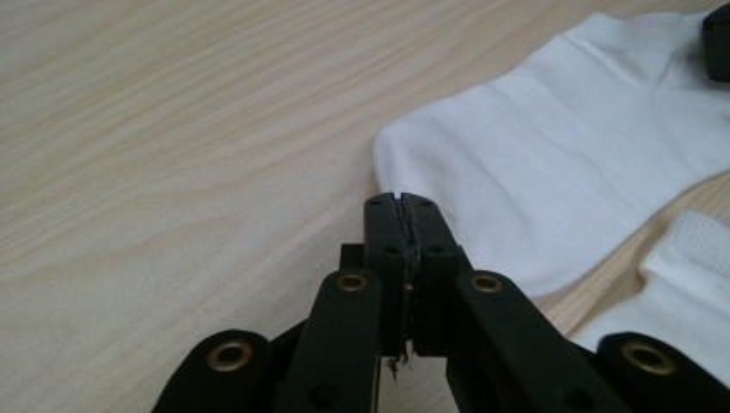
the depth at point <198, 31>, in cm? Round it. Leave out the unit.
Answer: 17
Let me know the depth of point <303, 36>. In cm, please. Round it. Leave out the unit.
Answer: 17
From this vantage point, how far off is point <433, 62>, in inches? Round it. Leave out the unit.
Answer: 7
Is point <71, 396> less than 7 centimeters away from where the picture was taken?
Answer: No.
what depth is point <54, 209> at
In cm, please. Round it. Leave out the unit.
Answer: 13
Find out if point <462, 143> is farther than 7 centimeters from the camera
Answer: Yes.
